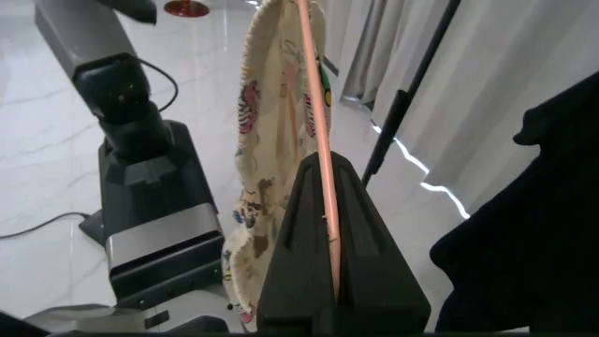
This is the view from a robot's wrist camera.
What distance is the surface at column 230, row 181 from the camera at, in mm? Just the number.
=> 1433
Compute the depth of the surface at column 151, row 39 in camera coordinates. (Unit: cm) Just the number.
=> 235.8
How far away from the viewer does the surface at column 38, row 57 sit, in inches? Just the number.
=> 77.4
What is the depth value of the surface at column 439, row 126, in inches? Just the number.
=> 60.4
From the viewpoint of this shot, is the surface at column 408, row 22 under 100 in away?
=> yes
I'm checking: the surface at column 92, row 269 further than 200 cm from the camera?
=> no
